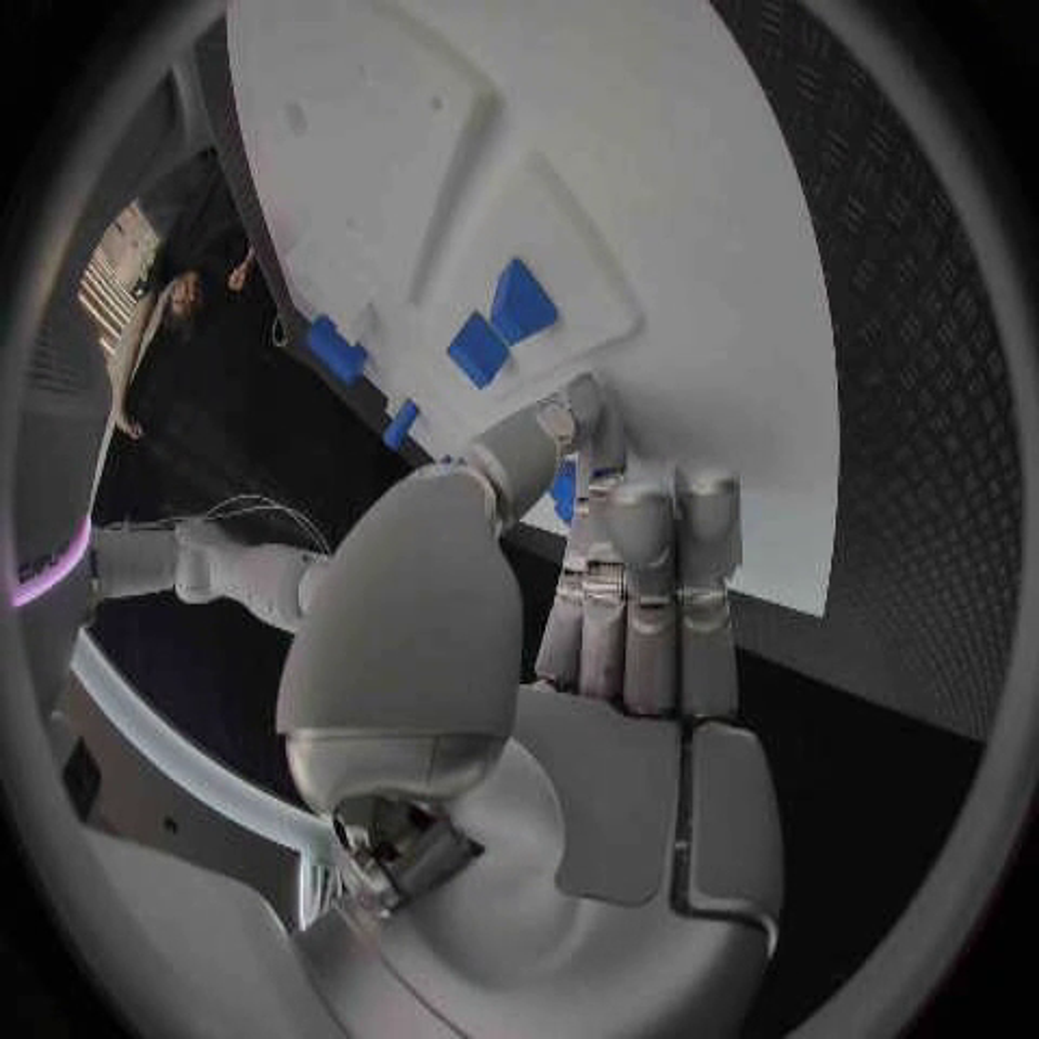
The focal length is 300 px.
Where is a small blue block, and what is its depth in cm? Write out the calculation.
Pixel: (520, 308)
Edges: (498, 281), (537, 332)
Apparent size = sqrt((537 - 498)**2 + (332 - 281)**2) = 64 px
True size ~ 1.8 cm
Distance = focal length * true size / apparent size = 300 * 1.8 / 64 = 8.4 cm
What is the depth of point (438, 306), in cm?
12.4
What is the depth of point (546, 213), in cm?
6.2
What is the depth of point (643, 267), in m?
0.07
